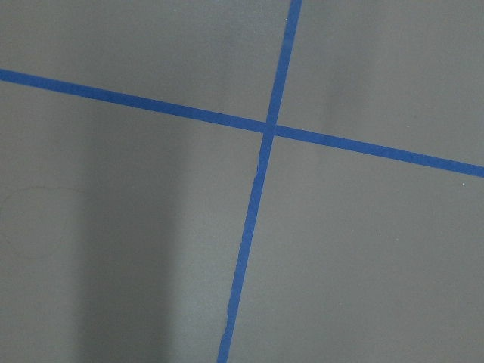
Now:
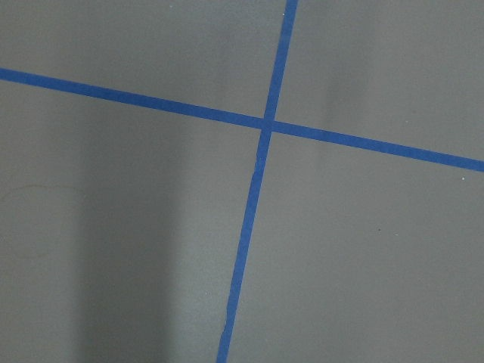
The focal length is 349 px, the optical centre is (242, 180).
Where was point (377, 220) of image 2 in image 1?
[378, 224]
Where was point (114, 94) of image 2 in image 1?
[118, 97]
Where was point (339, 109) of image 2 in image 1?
[340, 113]
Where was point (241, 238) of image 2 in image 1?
[242, 241]
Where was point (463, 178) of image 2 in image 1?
[463, 184]
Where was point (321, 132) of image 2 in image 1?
[323, 137]
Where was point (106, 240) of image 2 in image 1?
[108, 242]
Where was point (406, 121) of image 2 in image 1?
[407, 126]
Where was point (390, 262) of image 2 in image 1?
[390, 266]
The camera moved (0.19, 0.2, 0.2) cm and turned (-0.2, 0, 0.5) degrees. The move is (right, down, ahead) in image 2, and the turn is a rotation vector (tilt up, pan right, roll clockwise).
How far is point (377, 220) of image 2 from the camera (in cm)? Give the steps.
Match in image 1: (378, 224)
Lens distortion: small
Without the rotation = (378, 224) rotated by (0.2, 0, -0.5) degrees = (378, 222)
Parallax in y = 222 - 220 = 2 px, too small to triangulate
Estimated depth ≈ 33.7 cm
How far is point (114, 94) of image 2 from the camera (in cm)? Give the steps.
Match in image 1: (118, 97)
Lens distortion: small
Without the rotation = (118, 97) rotated by (0.2, 0, -0.5) degrees = (117, 97)
Parallax in x = 117 - 114 = 3 px, too small to triangulate
Estimated depth ≈ 31.3 cm
